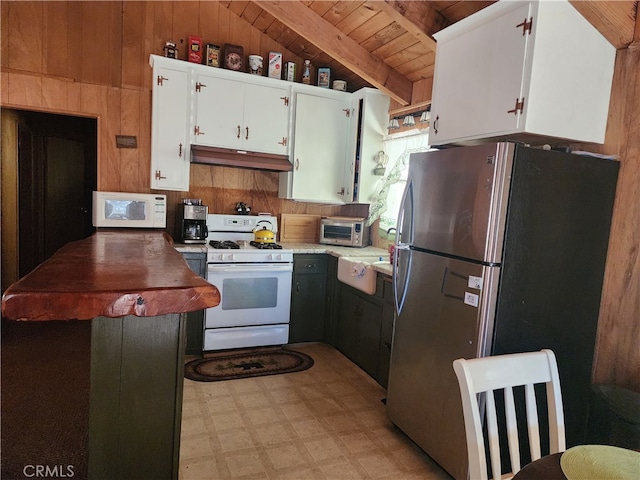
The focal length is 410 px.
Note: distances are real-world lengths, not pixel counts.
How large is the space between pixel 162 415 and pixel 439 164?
1665 millimetres

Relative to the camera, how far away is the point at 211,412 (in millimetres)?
2543

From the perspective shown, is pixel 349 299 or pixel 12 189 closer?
pixel 349 299

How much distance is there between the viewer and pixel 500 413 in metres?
1.93

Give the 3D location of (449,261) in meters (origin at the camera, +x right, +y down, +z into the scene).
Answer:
(0.63, 0.10, 2.01)

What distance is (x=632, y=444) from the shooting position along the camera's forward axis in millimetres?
1817

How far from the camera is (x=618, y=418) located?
1.85m

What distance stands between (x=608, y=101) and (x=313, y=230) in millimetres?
2735

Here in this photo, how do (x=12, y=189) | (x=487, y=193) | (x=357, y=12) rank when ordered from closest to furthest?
(x=487, y=193) < (x=357, y=12) < (x=12, y=189)

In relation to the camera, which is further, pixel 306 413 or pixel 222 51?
pixel 222 51

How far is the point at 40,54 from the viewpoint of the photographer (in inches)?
129

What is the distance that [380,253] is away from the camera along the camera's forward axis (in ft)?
11.9

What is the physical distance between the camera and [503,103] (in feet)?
6.42

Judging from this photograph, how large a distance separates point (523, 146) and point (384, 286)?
1419 mm

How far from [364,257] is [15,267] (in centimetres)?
383

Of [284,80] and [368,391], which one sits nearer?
[368,391]

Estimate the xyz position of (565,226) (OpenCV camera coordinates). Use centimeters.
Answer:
(113, -6, 192)

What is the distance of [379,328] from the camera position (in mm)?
3008

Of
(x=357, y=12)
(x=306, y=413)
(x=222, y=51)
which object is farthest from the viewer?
(x=222, y=51)

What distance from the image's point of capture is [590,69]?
6.49 ft

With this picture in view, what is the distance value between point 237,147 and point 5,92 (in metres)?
1.80

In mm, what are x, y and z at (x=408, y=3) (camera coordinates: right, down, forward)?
(544, -1455, 2553)

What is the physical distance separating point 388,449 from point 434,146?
1.77 m
